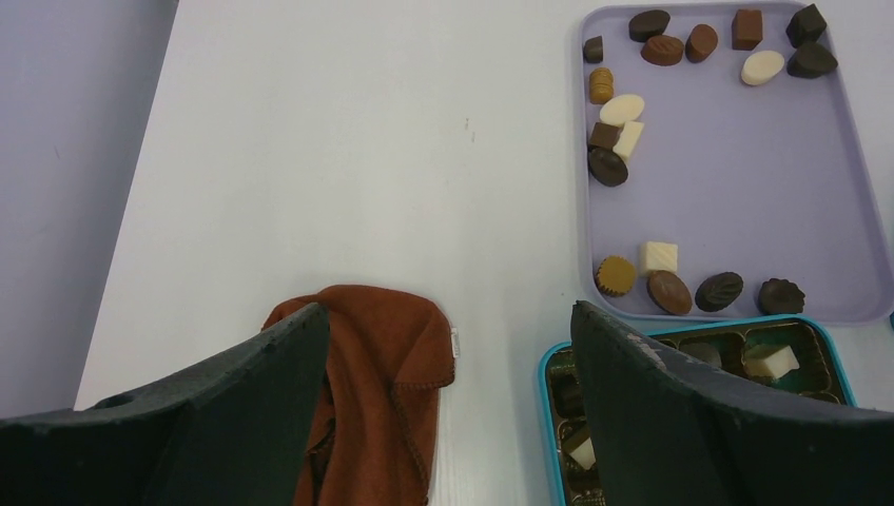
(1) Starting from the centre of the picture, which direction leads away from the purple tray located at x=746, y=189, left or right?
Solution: Left
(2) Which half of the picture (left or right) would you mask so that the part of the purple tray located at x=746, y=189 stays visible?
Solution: Left
